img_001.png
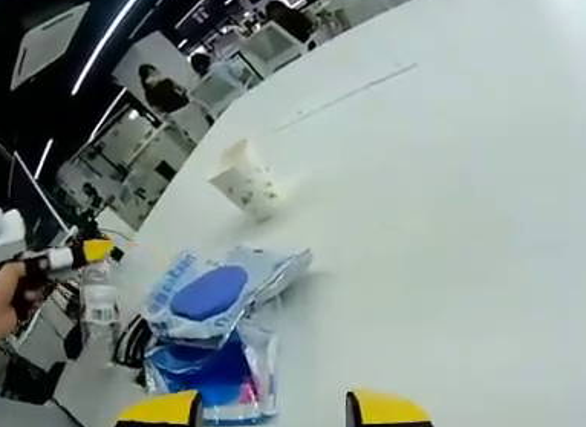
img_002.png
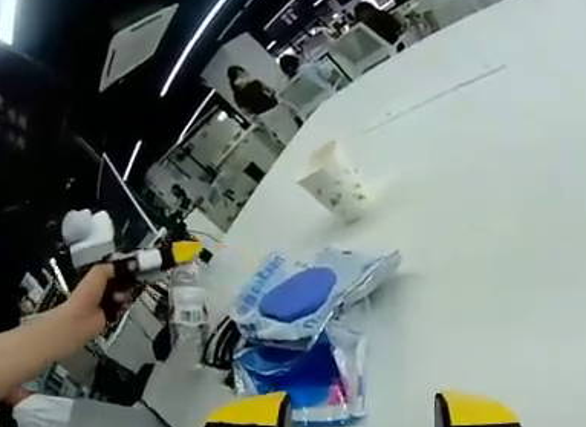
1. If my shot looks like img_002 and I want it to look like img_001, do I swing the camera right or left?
right
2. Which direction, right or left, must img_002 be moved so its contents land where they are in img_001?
left
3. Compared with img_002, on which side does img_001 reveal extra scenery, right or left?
right
